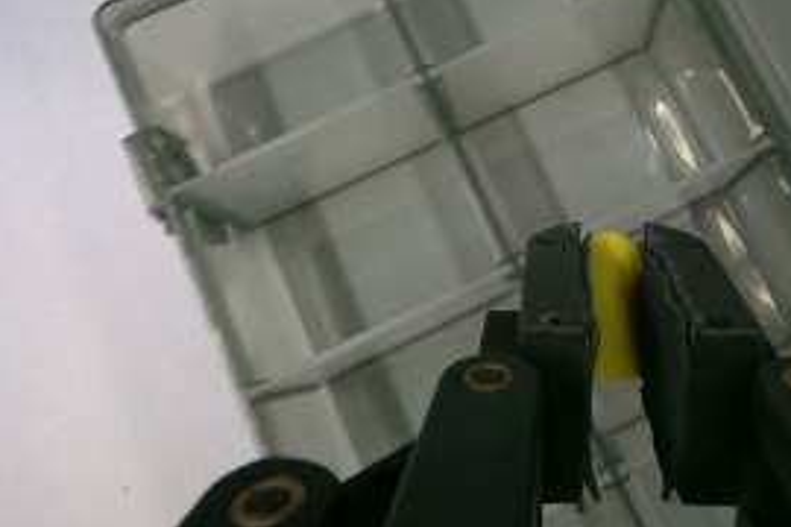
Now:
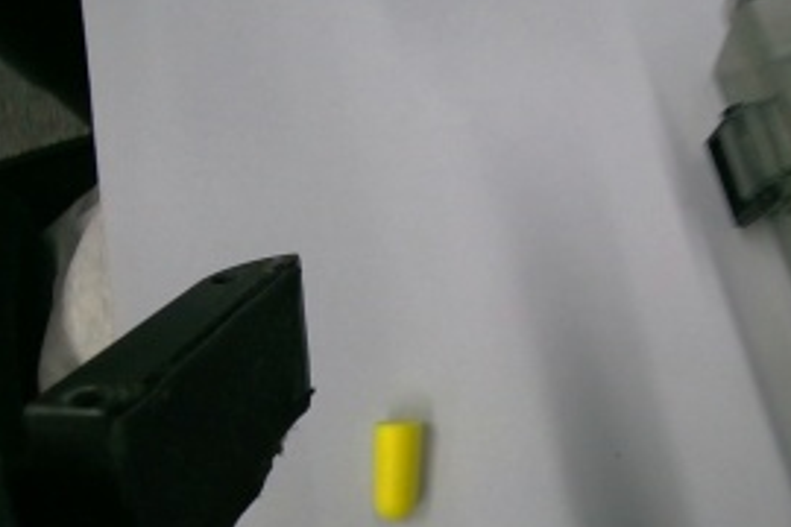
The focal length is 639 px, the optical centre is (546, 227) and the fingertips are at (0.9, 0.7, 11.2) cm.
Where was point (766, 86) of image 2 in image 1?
[140, 118]
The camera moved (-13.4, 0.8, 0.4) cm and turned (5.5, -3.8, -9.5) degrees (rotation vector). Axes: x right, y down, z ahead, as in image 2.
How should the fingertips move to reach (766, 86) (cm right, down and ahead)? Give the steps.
In image 1: (140, 118)
Lens distortion: small
Without the rotation = (140, 118) rotated by (-5.5, 3.8, 9.5) degrees = (220, 125)
Parallax in x = 220 - 766 = -546 px
Pixels from centre = 220 - 546 = -326 px
Depth = (focal length · move right - pixels from centre · move ahead) / parallax = (639 · (-13.4) - (-326) · 0.4) / (-546) = (-8562.6 - (-130.4)) / (-546) = -8432.2 / (-546) = 15.4 cm
Right of the camera = (x - centre x) · depth / focal length = (766 - 546) · 15.4 / 639 = 5.3 cm
Down from the camera = (y - centre y) · depth / focal length = (86 - 227) · 15.4 / 639 = -3.4 cm
From the fingertips = (right, down, depth) - fingertips = (5.3, -3.4, 15.4) - (0.9, 0.7, 11.2) = (4.4, -4.1, 4.2) cm
Would closing now pinch that exact spot? no
